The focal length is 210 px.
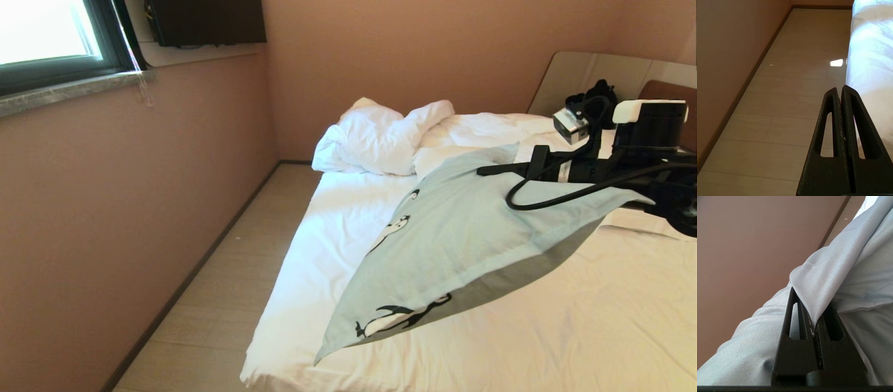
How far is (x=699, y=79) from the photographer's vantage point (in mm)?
1114

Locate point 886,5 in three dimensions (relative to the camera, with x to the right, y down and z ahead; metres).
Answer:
(0.465, -0.474, 1.017)

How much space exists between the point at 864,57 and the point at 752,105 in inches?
36.64

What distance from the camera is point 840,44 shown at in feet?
6.501

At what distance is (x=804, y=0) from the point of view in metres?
2.678

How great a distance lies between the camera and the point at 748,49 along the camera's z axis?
1.602 metres

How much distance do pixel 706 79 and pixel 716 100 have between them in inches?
5.72

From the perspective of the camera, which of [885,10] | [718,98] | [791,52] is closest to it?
[885,10]

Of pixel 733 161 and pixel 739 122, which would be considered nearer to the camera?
pixel 733 161

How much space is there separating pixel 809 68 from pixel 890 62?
3.610ft

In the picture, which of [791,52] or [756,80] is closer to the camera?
[756,80]

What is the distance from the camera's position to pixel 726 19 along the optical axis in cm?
131.7

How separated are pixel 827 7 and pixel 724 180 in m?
2.382

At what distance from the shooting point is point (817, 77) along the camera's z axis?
5.367 ft

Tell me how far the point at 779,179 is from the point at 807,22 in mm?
1890

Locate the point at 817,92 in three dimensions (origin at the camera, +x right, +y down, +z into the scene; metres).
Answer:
(0.169, -0.041, 1.501)

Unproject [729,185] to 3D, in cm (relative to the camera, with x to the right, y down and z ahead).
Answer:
(-31.8, 42.9, 104.6)

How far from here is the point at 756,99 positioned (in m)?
1.498

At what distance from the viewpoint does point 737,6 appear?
1429 mm

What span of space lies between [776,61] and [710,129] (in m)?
0.849

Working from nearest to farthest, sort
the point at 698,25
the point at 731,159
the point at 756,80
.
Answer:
the point at 698,25 → the point at 731,159 → the point at 756,80

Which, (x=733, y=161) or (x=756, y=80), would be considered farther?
(x=756, y=80)

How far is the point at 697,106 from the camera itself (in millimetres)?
1106
